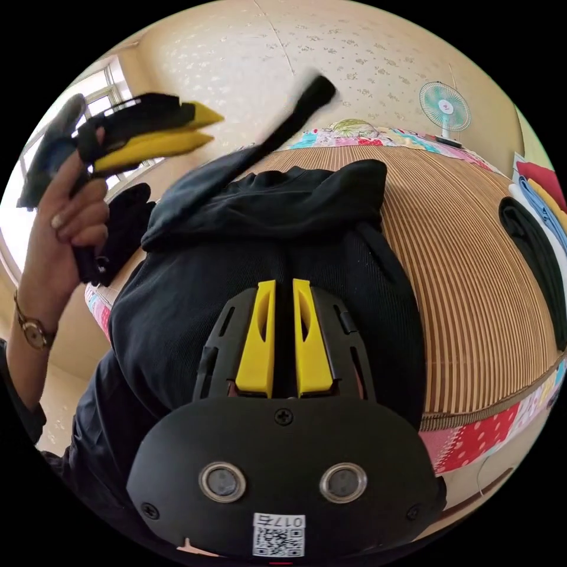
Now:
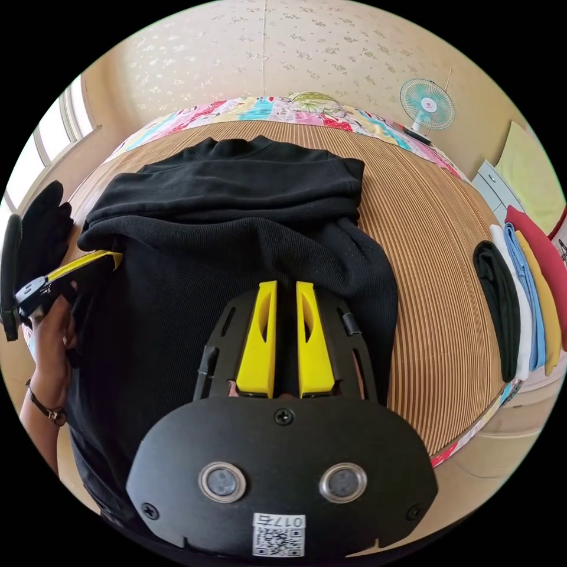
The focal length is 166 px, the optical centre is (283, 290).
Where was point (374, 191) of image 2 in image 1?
[391, 177]
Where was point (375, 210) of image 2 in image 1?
[390, 186]
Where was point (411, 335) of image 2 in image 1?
[425, 253]
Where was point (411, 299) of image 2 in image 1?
[423, 231]
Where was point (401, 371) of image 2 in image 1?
[418, 278]
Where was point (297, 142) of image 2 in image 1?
[333, 157]
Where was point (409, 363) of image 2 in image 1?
[426, 273]
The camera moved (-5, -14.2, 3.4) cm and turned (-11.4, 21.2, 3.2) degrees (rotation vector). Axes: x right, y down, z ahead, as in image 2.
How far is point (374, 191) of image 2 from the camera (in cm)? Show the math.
Match in image 1: (391, 177)
Lens distortion: too large to triangulate
Estimated depth ≈ 26.1 cm
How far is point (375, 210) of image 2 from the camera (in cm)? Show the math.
Match in image 1: (390, 186)
Lens distortion: too large to triangulate
Estimated depth ≈ 23.8 cm
